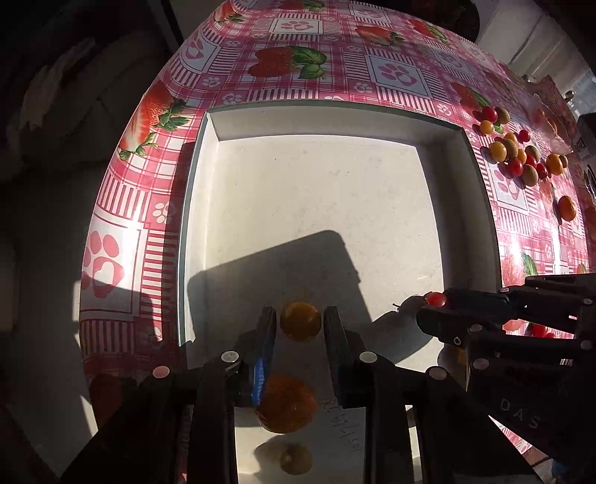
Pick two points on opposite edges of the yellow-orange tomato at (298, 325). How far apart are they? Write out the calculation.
Real size ≈ 2.3 cm
Endpoints: (292, 340), (308, 303)
Size in pixels = sqrt((308 - 292)^2 + (340 - 303)^2) = 40 px
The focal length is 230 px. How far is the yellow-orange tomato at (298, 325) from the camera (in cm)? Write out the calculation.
Distance from the camera = focal length * real size / size in pixels = 230 * 2.3 / 40 = 13.2 cm
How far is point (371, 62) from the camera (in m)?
0.195
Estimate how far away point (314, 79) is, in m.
0.185
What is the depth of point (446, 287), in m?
0.149
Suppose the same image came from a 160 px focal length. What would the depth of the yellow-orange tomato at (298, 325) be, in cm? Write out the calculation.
Distance from the camera = focal length * real size / size in pixels = 160 * 2.3 / 40 = 9.2 cm
